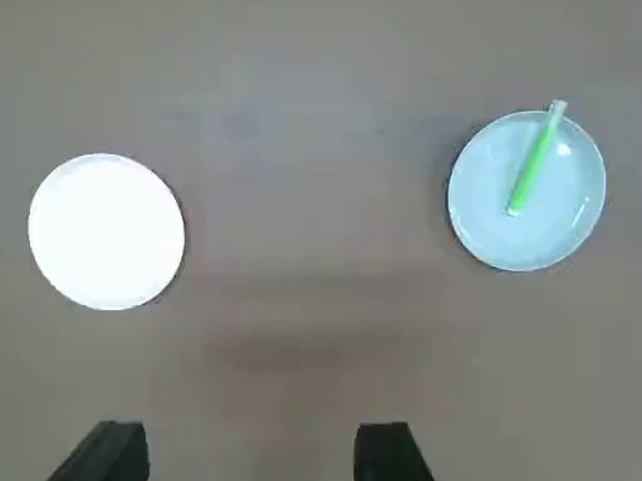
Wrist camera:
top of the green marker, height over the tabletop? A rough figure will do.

Approximately 3 cm.

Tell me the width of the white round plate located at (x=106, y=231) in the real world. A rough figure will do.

Approximately 19 cm.

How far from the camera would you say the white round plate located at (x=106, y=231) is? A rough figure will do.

Approximately 58 cm.

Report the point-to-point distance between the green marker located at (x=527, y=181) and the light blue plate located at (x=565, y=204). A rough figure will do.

Approximately 6 cm.

